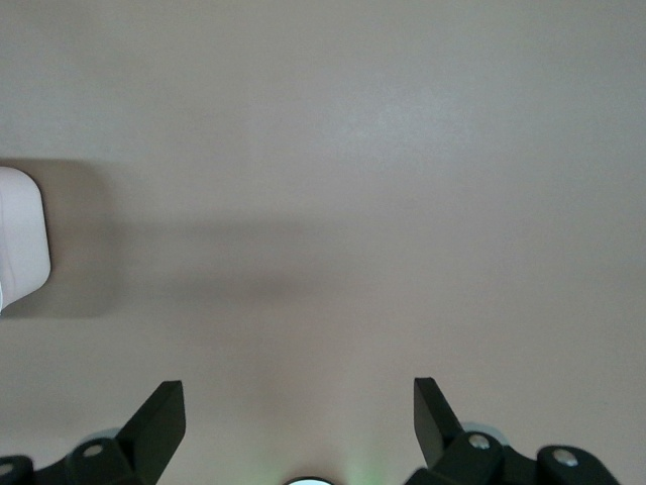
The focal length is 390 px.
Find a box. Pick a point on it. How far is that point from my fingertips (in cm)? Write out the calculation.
Where the fingertips would meet: pixel (299, 386), depth ≈ 16.4 cm
Box: pixel (19, 236), depth ≈ 54.0 cm
Ahead = object depth − fingertip depth = 54.0 − 16.4 = 37.6 cm
Right of the fingertips ≈ -41.6 cm
Down from the fingertips ≈ -7.0 cm
Straight-line distance = √(ahead² + right² + down²) = √(37.6² + (-41.6)² + (-7.0)²) = 56.5 cm
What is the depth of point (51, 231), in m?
0.620
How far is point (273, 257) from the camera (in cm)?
62.4
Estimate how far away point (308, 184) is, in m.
0.599
